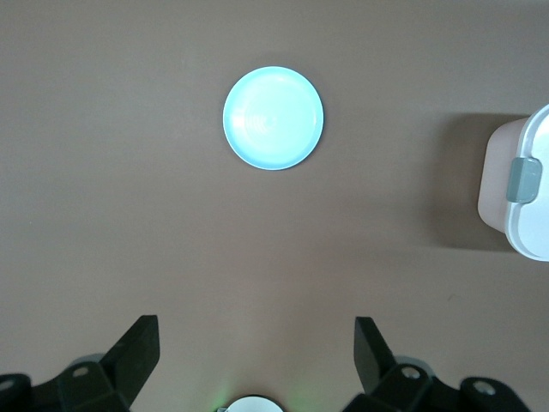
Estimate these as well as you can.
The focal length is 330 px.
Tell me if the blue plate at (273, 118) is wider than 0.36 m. no
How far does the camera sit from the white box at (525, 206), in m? about 0.479 m
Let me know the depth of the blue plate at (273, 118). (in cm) about 62.4 cm
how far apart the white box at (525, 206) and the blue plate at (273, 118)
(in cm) about 42.9 cm
